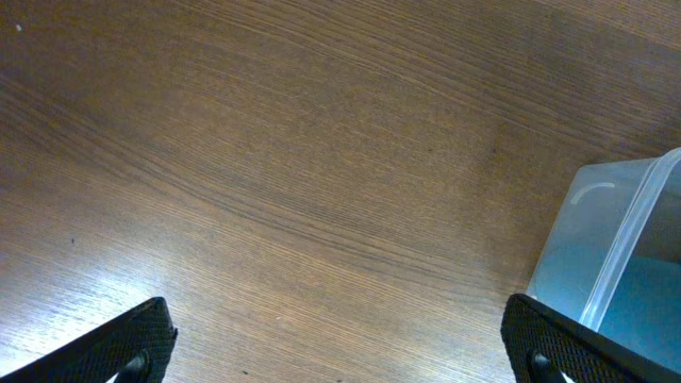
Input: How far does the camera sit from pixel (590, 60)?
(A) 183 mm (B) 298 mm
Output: B
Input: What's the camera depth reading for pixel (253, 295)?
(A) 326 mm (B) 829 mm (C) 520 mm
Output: A
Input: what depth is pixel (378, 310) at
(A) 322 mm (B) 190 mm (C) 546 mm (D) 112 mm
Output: A
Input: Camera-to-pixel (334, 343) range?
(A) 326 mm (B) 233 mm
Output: A
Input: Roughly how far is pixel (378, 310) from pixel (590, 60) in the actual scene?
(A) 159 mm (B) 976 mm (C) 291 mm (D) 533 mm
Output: C
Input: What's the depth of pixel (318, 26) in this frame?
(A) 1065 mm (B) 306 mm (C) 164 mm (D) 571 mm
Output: B
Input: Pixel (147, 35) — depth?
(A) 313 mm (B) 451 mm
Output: A
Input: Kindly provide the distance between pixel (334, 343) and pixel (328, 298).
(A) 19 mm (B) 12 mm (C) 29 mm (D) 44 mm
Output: D
